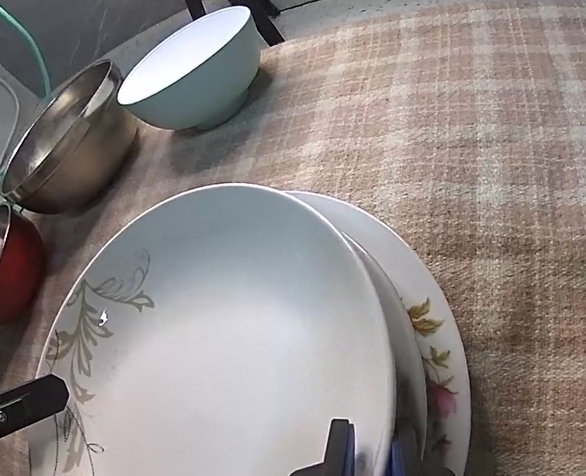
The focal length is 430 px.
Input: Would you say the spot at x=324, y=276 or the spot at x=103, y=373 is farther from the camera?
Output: spot at x=103, y=373
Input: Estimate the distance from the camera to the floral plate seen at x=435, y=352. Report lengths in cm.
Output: 13.9
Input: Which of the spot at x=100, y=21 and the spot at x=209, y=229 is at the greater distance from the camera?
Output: spot at x=100, y=21
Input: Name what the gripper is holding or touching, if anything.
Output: Apparently the top white plate's rim
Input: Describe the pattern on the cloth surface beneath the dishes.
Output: The cloth has a plaid pattern in beige, brown and off-white tones.
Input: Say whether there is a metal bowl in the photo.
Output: Yes, there is.
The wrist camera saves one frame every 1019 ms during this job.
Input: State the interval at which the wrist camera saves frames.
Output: The wrist camera saves a frame every 1019 ms.
